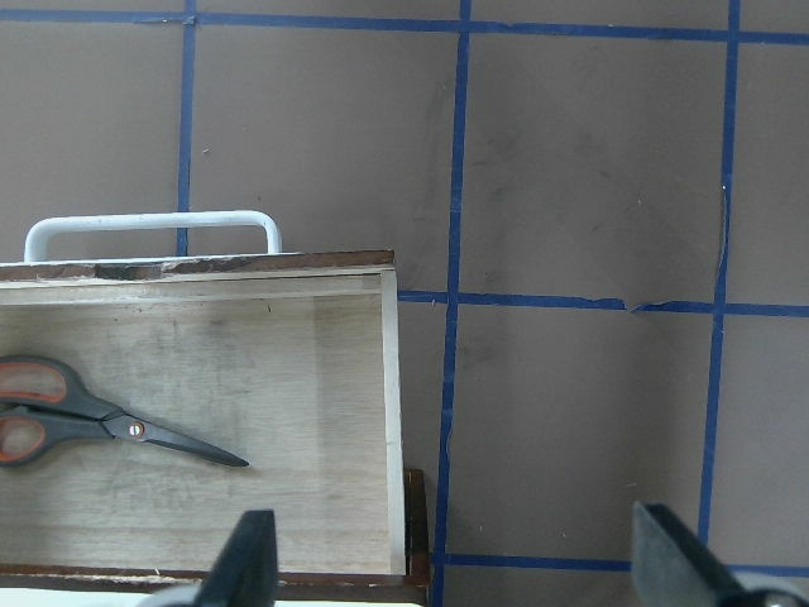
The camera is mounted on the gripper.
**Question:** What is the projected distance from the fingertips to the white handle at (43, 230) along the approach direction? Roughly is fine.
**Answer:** 23 centimeters

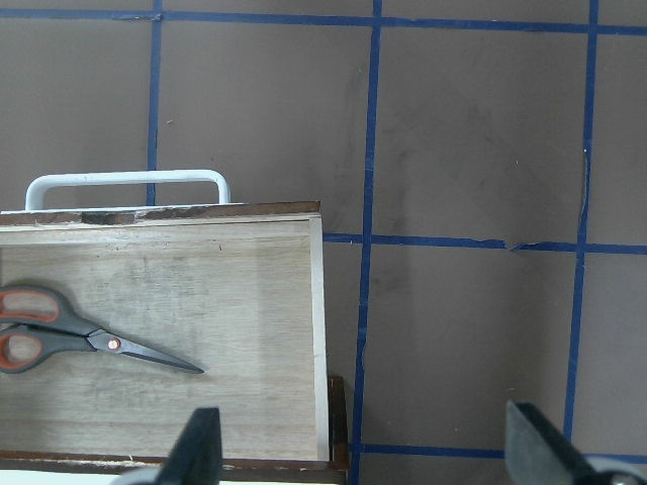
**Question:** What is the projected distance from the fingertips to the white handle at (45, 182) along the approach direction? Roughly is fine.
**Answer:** 23 centimeters

